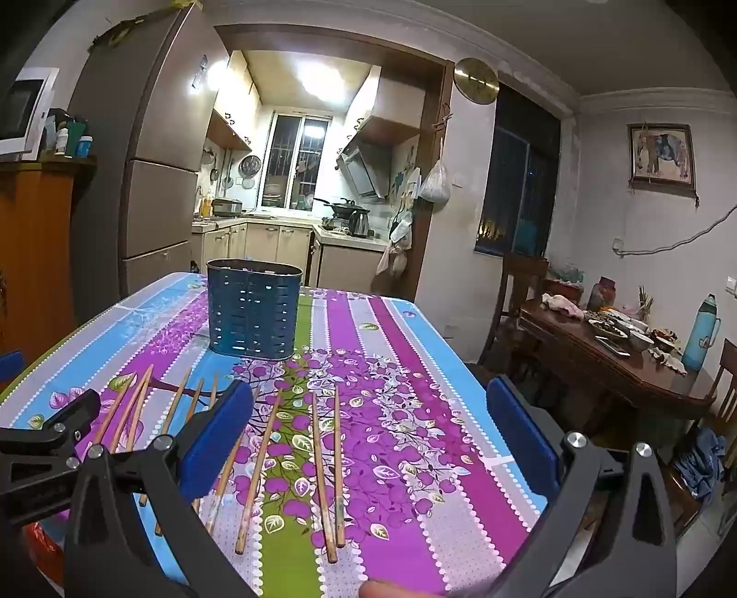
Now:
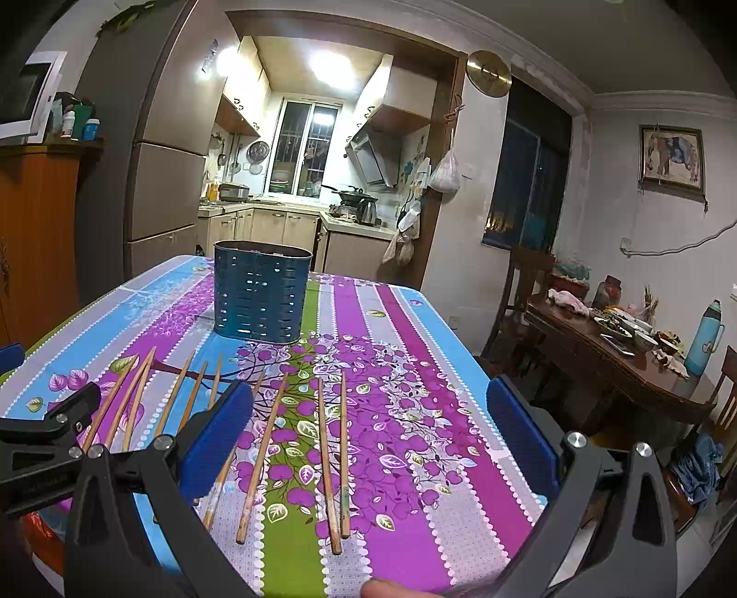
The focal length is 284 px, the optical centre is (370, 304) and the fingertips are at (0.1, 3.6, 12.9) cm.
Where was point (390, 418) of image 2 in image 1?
[383, 430]
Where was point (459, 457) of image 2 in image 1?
[452, 466]
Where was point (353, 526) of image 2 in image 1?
[348, 536]
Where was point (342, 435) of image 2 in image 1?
[336, 448]
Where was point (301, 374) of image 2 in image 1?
[295, 389]
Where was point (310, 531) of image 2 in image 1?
[306, 541]
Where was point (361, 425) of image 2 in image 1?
[354, 438]
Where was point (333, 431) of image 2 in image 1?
[327, 444]
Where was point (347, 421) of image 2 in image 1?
[341, 434]
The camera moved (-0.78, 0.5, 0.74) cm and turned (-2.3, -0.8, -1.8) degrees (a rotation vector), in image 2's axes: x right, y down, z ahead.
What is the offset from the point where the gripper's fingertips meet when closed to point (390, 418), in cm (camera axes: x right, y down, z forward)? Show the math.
Same point in image 1: (383, 430)
Lens distortion: small
Without the rotation = (383, 430) rotated by (2.3, 0.8, 1.8) degrees = (383, 417)
Disparity in x = 383 - 390 = -7 px, too small to triangulate
Depth by eye ≈ 32.5 cm
Right of the camera ≈ 2.4 cm
Down from the camera ≈ 13.9 cm
Offset = (right, down, depth) - fingertips = (2.4, 13.9, 32.5) - (0.1, 3.6, 12.9) = (2.3, 10.3, 19.6) cm
Between the fingers? no
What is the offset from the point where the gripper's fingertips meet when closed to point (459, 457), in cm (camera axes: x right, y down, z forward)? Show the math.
Same point in image 1: (452, 466)
Lens distortion: too large to triangulate
Depth by eye ≈ 27.7 cm
Right of the camera ≈ 10.1 cm
Down from the camera ≈ 17.4 cm
Offset = (right, down, depth) - fingertips = (10.1, 17.4, 27.7) - (0.1, 3.6, 12.9) = (10.0, 13.8, 14.8) cm
Between the fingers? no
